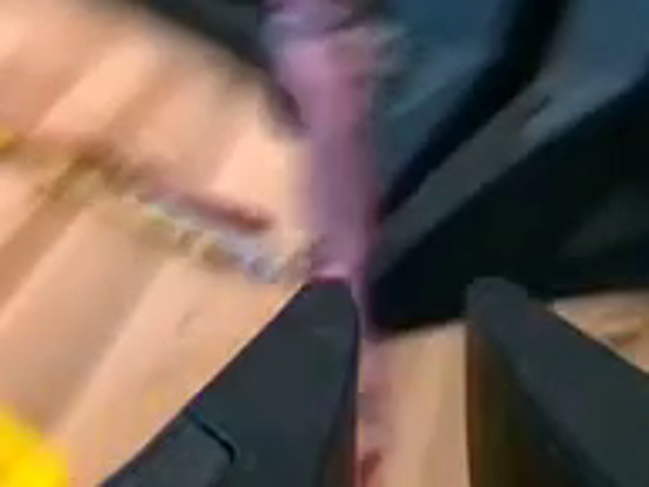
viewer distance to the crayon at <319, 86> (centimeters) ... 14.3
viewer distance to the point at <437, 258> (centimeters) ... 16.1
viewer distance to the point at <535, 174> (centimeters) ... 16.8
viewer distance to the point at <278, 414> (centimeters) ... 7.6
